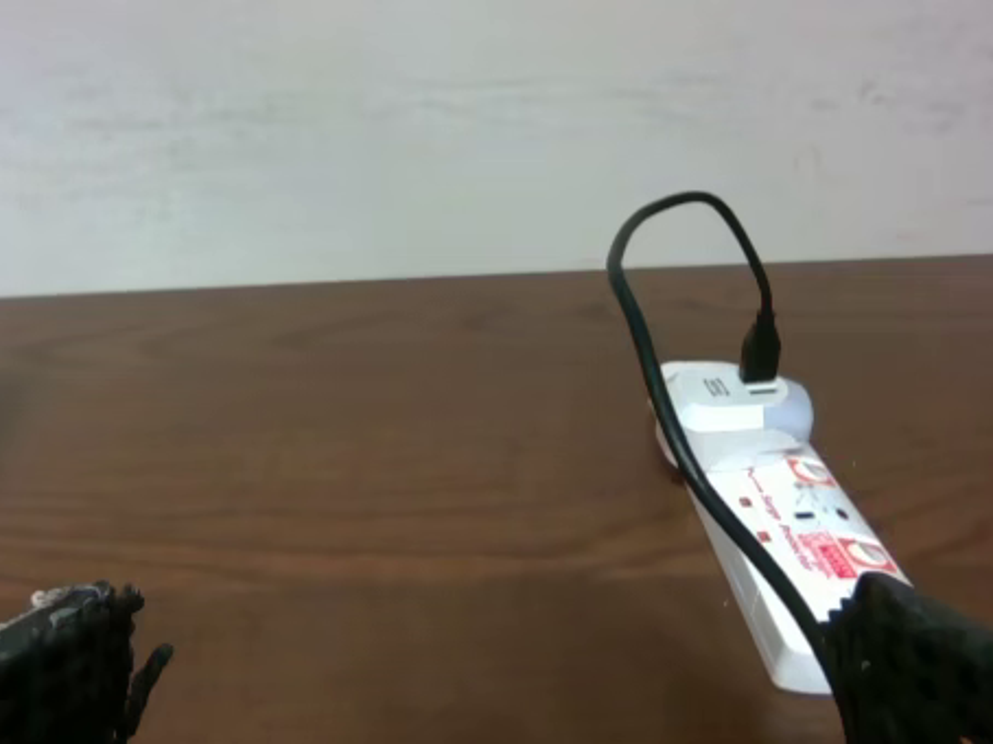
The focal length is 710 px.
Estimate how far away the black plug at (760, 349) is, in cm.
34.5
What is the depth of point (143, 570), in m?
0.339
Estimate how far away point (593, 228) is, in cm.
59.5
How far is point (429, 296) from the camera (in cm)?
58.9
